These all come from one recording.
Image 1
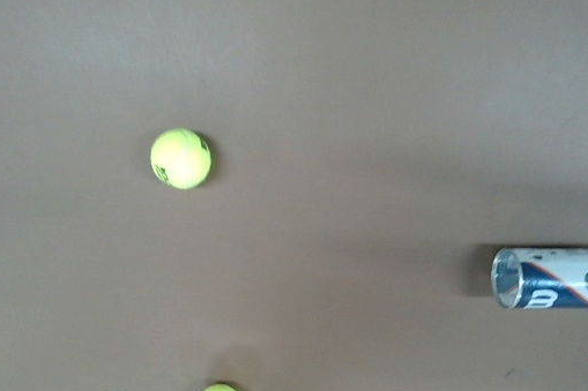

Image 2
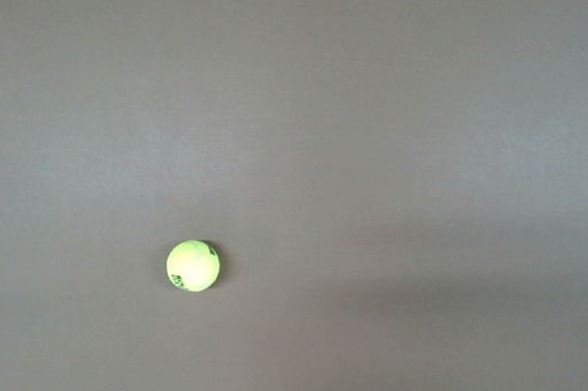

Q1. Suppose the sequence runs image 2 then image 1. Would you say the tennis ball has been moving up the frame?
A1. yes

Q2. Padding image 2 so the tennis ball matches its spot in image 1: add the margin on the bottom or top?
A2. bottom

